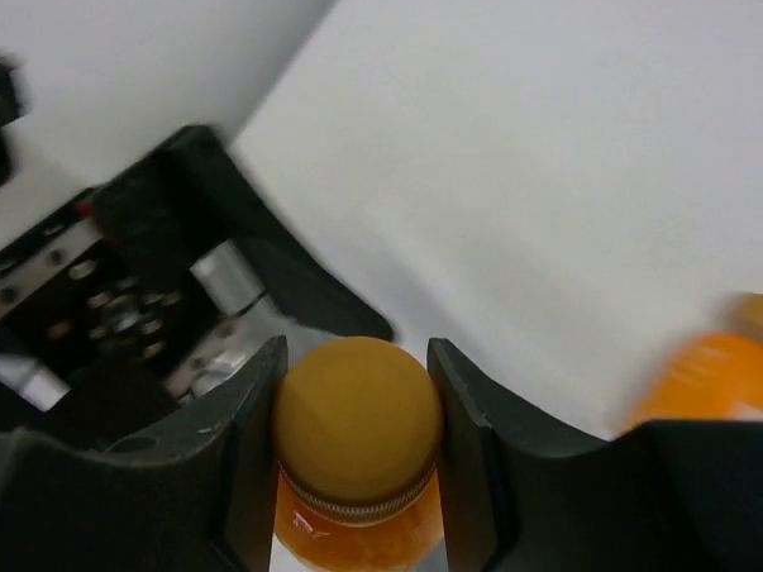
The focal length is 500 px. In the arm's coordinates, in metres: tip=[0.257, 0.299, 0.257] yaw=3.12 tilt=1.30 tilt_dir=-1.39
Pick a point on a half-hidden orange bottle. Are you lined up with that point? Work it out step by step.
Half-hidden orange bottle: pixel (356, 406)
Going straight down, the gripper lands at: (582, 421)
Error right in the image ≈ 0.020 m, ignoring height (the point only appears left of the landing spot because of the viewpoint)
Error up in the image ≈ -0.022 m, ignoring height (the point only appears above the landing spot because of the viewpoint)
Image right, in the arm's axes = (cos(yaw), sin(yaw)) = (cos(3.12), sin(3.12)) = (-1.000, 0.022)
Image up, in the arm's axes = (-sin(yaw), cos(yaw)) = (-0.022, -1.000)
Move = error right · image right + error up · image up = 0.020 · (-1.000, 0.022) + (-0.022) · (-0.022, -1.000) = (-0.020, 0.022) m
Goal = tip + move = (0.257, 0.299) + (-0.020, 0.022) = (0.237, 0.321) m
Distance to move = √((-0.020)² + 0.022²) = 0.030 m
Lined up (within 0.02 m)? 0.030 ≥ 0.02, so no
